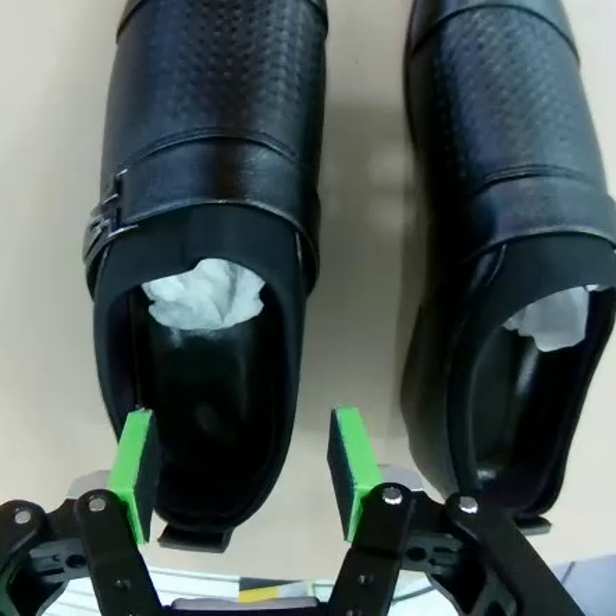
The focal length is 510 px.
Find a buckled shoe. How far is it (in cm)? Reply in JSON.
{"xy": [209, 199], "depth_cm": 14.1}
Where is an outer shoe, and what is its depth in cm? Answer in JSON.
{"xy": [515, 199], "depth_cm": 14.3}
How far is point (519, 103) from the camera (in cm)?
15.3
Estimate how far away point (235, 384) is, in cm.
16.9
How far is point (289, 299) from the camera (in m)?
0.143
